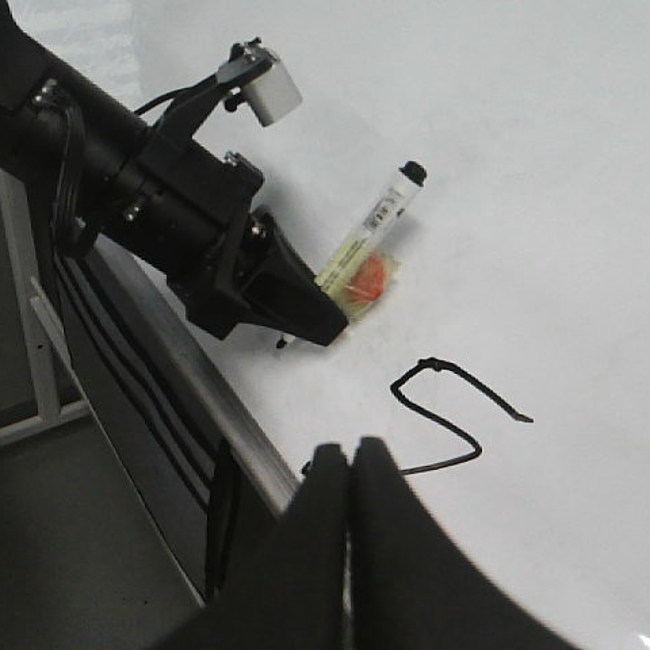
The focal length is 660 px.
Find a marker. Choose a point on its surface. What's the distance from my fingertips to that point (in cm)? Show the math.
Where the fingertips would meet: pixel (359, 490), depth ≈ 11.7 cm
Marker: pixel (406, 183), depth ≈ 36.0 cm
Ahead = object depth - fingertip depth = 36.0 - 11.7 = 24.3 cm
Right of the fingertips ≈ 2.7 cm
Down from the fingertips ≈ -10.1 cm
Total distance = √(ahead² + right² + down²) = √(24.3² + 2.7² + (-10.1)²) = 26.5 cm
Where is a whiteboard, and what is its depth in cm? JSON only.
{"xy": [589, 240], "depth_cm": 32.5}
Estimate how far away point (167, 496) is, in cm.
69.6
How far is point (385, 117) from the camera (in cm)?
40.7
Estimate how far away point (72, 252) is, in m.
0.299
